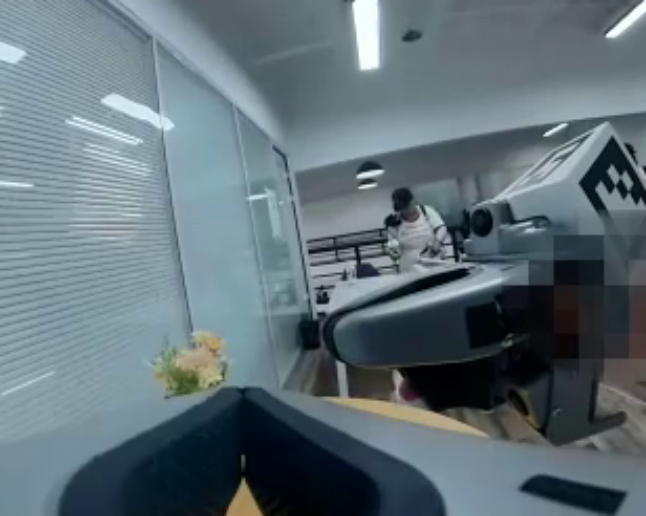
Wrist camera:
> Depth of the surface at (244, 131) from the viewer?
2396 millimeters.
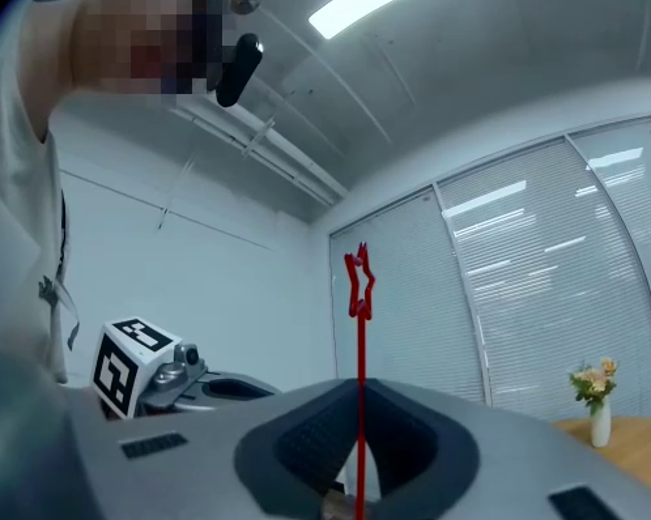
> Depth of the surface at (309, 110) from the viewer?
1833 millimeters.
